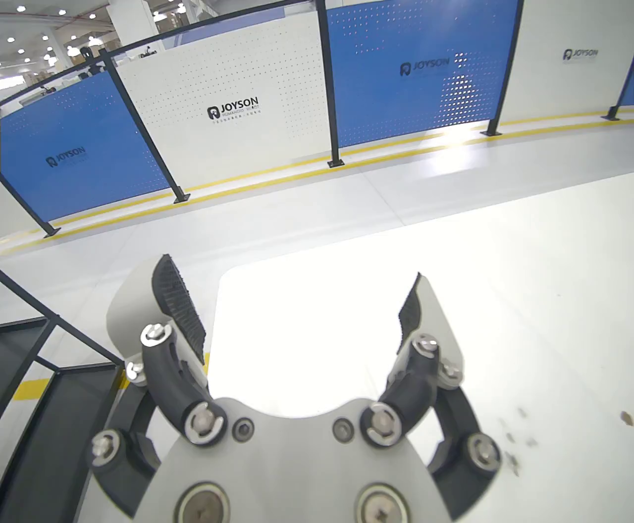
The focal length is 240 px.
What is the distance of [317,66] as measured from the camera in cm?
158.7

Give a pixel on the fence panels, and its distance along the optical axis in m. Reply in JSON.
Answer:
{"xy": [232, 105], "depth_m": 1.690}

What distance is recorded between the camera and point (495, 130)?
198.6 centimetres

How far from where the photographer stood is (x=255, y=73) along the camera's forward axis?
1.575 meters

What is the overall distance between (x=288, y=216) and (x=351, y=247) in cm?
134.1

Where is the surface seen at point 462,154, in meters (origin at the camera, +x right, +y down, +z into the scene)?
(1.327, -0.888, 1.859)

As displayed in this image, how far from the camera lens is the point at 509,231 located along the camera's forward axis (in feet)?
1.210

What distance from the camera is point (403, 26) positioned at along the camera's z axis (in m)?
1.475

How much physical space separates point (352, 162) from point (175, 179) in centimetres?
154.7

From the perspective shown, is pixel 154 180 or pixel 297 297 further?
pixel 154 180

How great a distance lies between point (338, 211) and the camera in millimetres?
1631

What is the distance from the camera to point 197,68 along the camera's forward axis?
1.505 m

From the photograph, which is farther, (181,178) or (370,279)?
(181,178)

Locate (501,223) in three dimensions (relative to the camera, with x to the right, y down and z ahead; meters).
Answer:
(0.343, -0.069, 0.386)

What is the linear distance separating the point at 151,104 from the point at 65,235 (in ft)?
5.335

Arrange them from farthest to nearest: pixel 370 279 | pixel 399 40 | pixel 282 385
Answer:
pixel 399 40
pixel 370 279
pixel 282 385

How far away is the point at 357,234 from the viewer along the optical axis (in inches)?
56.36

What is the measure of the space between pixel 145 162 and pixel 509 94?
309.0cm
